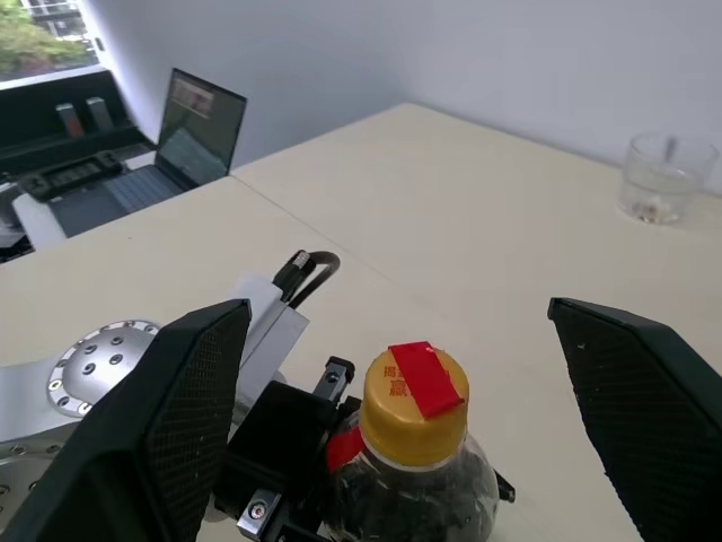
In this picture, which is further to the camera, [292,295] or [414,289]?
[414,289]

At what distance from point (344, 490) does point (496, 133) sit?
69.0 cm

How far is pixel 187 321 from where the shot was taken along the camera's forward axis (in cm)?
8.1

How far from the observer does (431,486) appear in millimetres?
138

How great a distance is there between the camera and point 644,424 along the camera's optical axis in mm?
71

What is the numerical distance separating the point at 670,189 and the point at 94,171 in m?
0.998

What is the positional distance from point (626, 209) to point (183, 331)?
589mm

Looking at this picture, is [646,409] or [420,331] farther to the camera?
[420,331]

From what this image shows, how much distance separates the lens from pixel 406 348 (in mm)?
136

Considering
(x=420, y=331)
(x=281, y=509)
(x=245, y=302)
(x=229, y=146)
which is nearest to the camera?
(x=245, y=302)

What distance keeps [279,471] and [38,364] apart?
0.393 ft

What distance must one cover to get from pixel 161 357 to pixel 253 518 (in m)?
0.118

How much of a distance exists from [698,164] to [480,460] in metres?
0.510

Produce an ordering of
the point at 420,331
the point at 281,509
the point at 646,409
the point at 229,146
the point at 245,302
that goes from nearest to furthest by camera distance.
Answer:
the point at 646,409, the point at 245,302, the point at 281,509, the point at 420,331, the point at 229,146

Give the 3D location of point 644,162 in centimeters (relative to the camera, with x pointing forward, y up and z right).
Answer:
(49.8, 12.4, 32.6)

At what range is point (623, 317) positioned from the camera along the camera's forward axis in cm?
8.2

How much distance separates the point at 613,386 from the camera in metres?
0.080

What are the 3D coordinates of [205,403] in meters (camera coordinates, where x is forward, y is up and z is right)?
(0.075, -0.023, -0.026)

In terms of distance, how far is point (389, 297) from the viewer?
1.442ft

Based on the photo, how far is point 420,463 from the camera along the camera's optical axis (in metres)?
0.130

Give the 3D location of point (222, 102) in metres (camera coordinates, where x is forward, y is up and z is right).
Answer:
(0.815, 0.312, -0.248)

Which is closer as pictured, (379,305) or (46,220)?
(379,305)

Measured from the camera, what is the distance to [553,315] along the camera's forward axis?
10.3 centimetres
